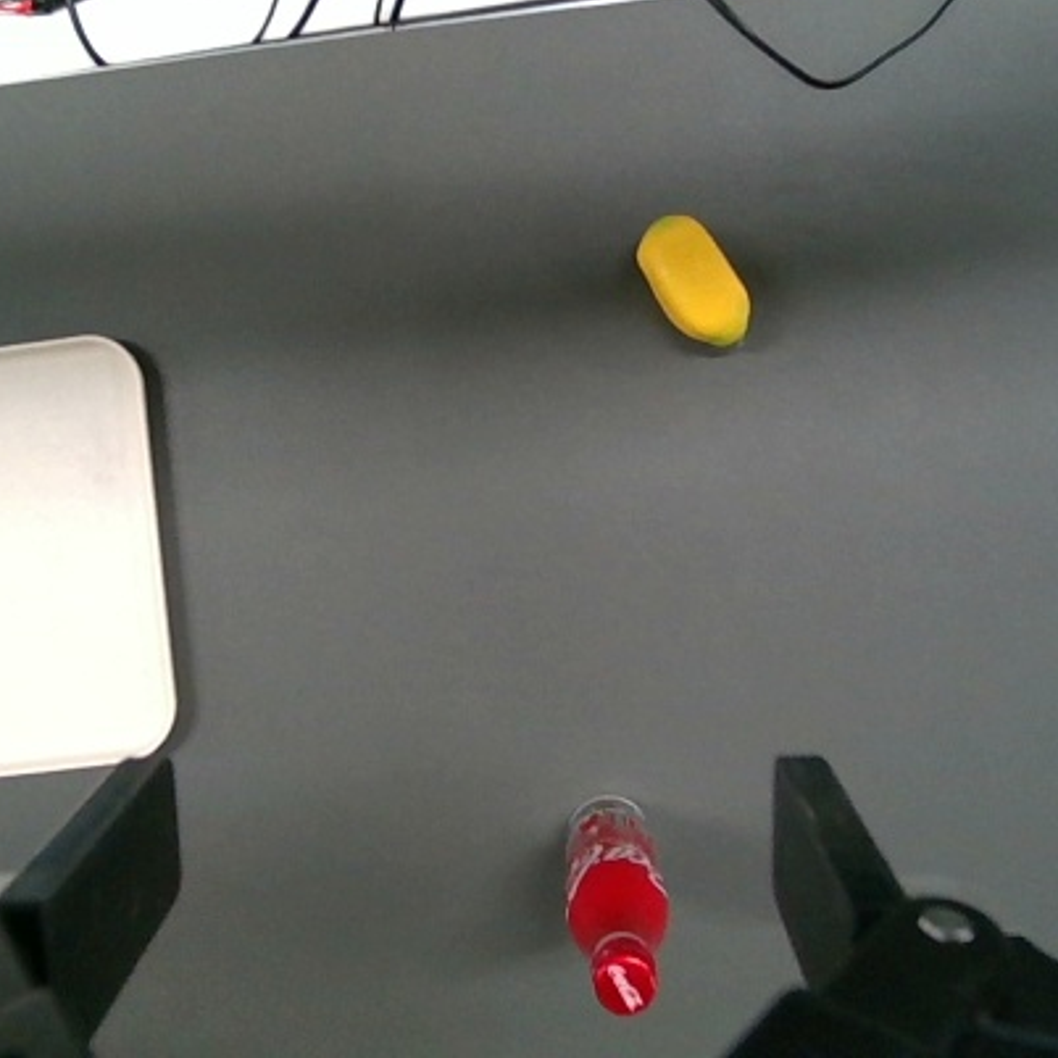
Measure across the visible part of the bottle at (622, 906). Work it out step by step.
Physical size ≈ 4.9 cm
Edge pixels: (567, 906), (667, 906)
Size in pixels = 667 - 567 = 100 px
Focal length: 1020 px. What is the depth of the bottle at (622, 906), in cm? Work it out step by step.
Depth = focal length · physical size / size in pixels = 1020 · 4.9 / 100 = 50.0 cm
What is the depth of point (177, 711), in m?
0.632
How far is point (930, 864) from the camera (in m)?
0.610
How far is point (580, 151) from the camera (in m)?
0.646
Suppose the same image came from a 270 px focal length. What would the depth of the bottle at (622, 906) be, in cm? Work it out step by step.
Depth = focal length · physical size / size in pixels = 270 · 4.9 / 100 = 13.2 cm
